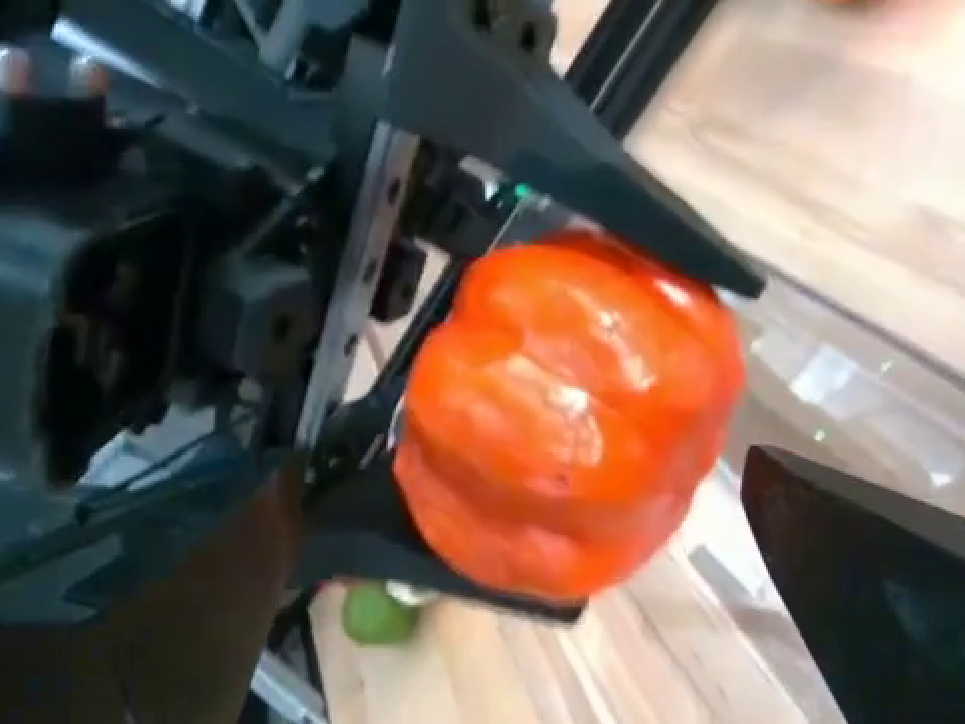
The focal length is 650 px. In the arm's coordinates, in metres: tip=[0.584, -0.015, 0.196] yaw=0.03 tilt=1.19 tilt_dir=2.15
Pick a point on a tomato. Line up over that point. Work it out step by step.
Tomato: at (573, 385)
Spot straight below the gripper: (575, 488)
Offset right in the image ≈ 0.007 m
Offset up in the image ≈ 0.015 m
Image right, in the arm's axes = (cos(yaw), sin(yaw)) = (cos(0.03), sin(0.03)) = (1.000, 0.030)
Image up, in the arm's axes = (-sin(yaw), cos(yaw)) = (-0.030, 1.000)
Move = offset right × image right + offset up × image up = 0.007 × (1.000, 0.030) + 0.015 × (-0.030, 1.000) = (0.007, 0.015) m
Goal = tip + move = (0.584, -0.015) + (0.007, 0.015) = (0.591, 0.000) m
Distance to move = √(0.007² + 0.015²) = 0.017 m
Lined up before moving (within 0.02 m)? 0.017 < 0.02, so yes
